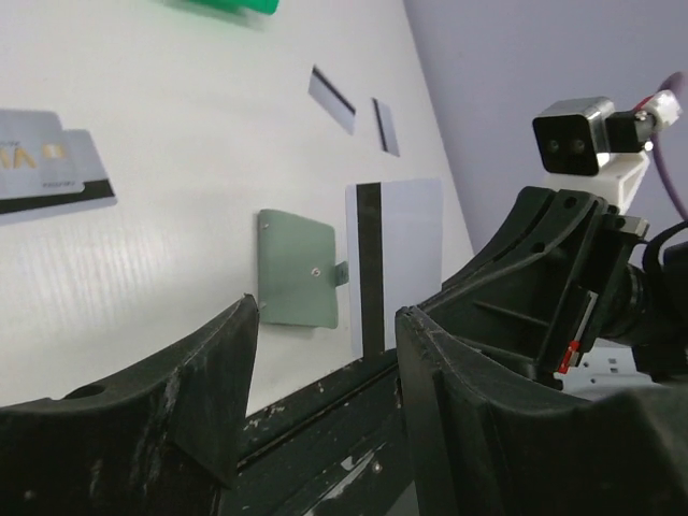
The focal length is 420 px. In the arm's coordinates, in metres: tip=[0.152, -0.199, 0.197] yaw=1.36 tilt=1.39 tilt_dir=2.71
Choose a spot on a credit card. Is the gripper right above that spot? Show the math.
Credit card: pixel (37, 166)
Spot straight below the gripper: (107, 371)
Gap right in the picture ≈ -0.068 m
Gap up in the picture ≈ 0.111 m
Picture right, in the arm's axes = (cos(yaw), sin(yaw)) = (cos(1.36), sin(1.36)) = (0.209, 0.978)
Picture up, in the arm's axes = (-sin(yaw), cos(yaw)) = (-0.978, 0.209)
Move = gap right × picture right + gap up × picture up = -0.068 × (0.209, 0.978) + 0.111 × (-0.978, 0.209) = (-0.123, -0.043) m
New position = tip + move = (0.152, -0.199) + (-0.123, -0.043) = (0.029, -0.242) m
Distance to move = √((-0.123)² + (-0.043)²) = 0.130 m
Lined up (within 0.02 m)? 0.130 ≥ 0.02, so no
